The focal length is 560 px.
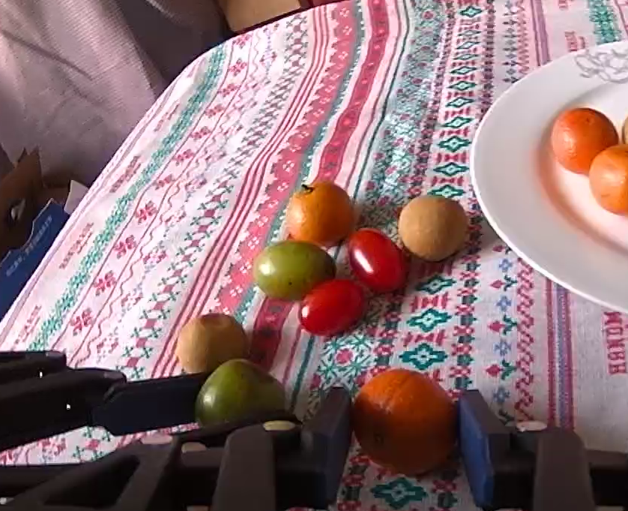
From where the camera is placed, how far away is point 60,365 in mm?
198

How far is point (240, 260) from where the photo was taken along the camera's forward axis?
28.7 centimetres

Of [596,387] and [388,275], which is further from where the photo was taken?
[388,275]

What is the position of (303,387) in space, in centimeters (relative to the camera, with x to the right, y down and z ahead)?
(-0.5, 5.2, 21.6)

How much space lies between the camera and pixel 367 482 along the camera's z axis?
0.563 feet

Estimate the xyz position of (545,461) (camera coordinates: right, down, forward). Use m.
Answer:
(0.036, 0.033, 0.079)

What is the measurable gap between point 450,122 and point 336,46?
0.553 ft

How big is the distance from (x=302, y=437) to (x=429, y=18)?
1.242 feet

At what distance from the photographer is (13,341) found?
31.6 centimetres

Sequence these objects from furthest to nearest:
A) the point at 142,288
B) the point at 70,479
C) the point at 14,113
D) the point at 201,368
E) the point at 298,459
1. the point at 14,113
2. the point at 142,288
3. the point at 201,368
4. the point at 298,459
5. the point at 70,479

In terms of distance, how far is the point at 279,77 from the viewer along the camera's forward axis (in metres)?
0.432

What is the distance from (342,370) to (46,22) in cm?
56.9

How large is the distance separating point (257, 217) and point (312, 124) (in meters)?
0.083

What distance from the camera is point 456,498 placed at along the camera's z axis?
155 millimetres

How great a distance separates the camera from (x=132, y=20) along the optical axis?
0.570 metres

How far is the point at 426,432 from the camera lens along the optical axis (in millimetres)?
134

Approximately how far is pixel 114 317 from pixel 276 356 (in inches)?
4.59

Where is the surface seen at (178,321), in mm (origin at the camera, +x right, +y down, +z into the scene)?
(-68, 32, 270)

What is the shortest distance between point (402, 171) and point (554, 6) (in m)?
0.206

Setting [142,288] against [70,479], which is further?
[142,288]

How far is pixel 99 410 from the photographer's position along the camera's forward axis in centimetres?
18.1

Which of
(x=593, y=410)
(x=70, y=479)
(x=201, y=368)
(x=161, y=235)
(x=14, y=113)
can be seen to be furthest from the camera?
(x=14, y=113)

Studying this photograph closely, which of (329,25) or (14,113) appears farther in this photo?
(14,113)
